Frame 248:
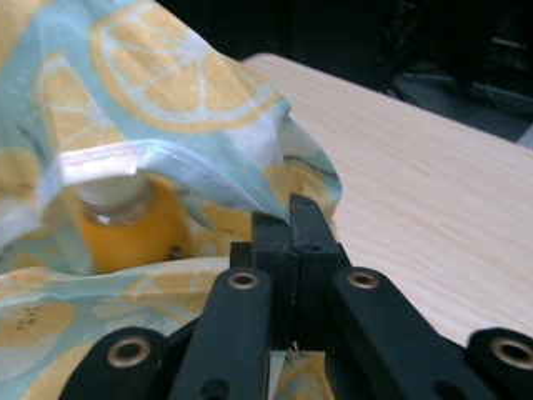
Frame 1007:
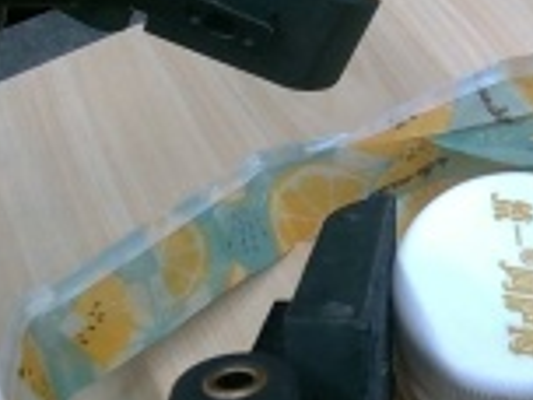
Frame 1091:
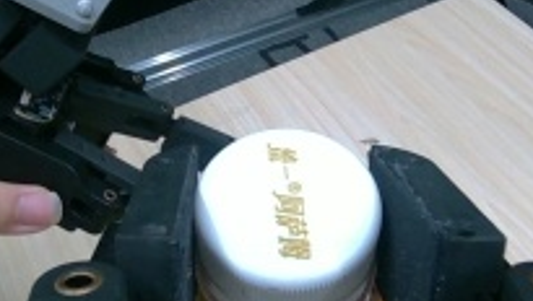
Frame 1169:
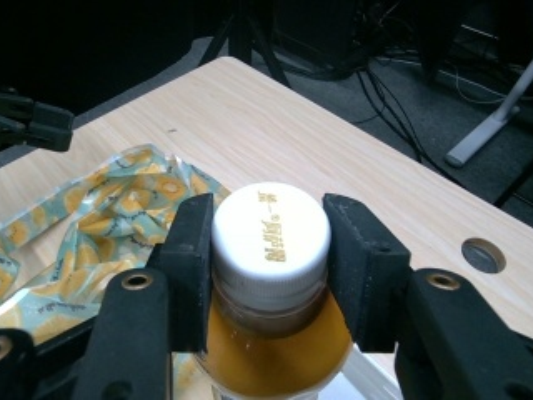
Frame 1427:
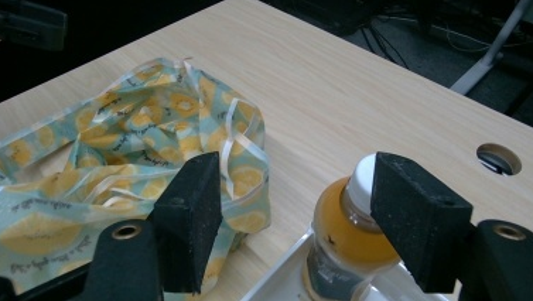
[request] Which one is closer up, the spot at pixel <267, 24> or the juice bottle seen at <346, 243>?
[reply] juice bottle seen at <346, 243>
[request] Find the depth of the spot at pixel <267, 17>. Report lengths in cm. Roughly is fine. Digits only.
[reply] 58
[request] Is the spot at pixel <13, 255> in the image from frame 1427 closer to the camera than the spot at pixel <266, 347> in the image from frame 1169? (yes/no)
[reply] no
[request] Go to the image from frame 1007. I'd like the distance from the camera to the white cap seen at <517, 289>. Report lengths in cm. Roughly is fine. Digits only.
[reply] 7
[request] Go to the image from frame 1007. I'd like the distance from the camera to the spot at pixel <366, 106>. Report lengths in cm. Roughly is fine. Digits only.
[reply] 32
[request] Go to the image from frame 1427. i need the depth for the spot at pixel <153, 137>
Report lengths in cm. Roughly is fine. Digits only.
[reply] 33
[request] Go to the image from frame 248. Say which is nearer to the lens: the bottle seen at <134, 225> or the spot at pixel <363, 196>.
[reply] bottle seen at <134, 225>
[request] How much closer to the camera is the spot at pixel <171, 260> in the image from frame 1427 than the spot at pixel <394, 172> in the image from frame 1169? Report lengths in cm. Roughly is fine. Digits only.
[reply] 46
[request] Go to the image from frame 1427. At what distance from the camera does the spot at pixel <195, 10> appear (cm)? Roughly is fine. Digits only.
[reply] 147
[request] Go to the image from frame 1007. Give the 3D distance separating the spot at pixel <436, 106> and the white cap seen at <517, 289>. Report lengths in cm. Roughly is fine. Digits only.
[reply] 18
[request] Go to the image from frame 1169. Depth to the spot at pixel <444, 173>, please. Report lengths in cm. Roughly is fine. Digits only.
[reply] 140
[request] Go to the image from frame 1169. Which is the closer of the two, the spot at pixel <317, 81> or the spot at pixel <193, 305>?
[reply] spot at pixel <193, 305>
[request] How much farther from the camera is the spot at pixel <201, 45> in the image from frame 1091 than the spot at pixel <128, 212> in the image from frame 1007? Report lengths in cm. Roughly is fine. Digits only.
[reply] 103
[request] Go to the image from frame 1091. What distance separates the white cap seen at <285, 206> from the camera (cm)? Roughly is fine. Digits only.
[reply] 7
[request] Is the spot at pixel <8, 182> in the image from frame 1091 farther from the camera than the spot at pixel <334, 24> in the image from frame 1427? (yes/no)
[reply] no
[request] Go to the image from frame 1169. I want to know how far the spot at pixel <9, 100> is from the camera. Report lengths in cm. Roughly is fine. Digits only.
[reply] 34
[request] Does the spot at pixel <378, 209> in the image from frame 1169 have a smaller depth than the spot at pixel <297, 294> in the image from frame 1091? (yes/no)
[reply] no
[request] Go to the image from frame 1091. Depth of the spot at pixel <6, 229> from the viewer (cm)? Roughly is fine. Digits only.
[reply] 21
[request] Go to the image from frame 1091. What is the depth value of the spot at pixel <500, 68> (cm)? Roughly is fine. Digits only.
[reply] 52
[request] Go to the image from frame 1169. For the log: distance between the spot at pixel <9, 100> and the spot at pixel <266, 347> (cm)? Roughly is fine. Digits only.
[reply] 39
